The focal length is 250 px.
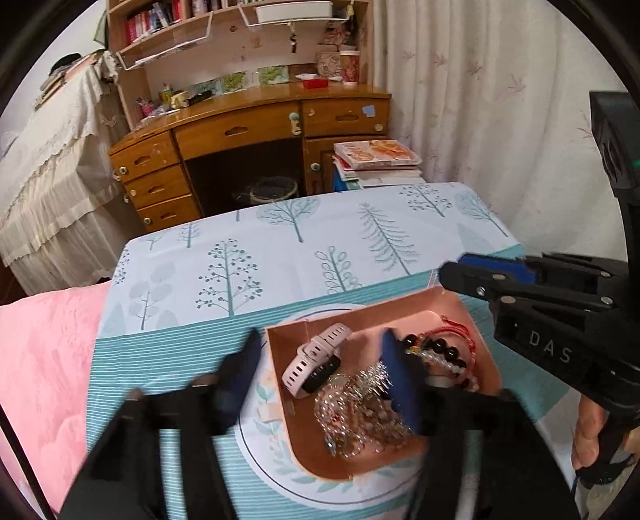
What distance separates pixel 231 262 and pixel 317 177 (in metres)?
0.79

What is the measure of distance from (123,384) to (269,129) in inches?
34.89

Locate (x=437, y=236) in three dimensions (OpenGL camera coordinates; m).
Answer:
(0.169, 0.050, -0.318)

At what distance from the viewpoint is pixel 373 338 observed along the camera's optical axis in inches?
9.10

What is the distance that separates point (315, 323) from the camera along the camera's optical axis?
0.20 metres

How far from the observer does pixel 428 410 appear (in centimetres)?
6.8

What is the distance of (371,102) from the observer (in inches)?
29.49

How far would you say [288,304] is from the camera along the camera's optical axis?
0.26 m

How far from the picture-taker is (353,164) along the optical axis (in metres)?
0.66

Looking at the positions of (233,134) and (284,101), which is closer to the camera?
(284,101)

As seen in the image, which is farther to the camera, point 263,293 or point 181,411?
point 263,293

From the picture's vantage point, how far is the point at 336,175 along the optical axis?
812mm

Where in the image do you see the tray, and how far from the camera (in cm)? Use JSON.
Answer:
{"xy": [360, 468], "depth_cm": 14.1}

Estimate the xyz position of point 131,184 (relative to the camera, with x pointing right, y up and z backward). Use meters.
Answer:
(-0.822, 0.381, -0.799)

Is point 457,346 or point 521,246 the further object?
point 521,246

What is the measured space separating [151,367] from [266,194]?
1.05 m

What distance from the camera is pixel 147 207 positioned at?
0.91 metres

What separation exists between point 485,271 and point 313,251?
221mm
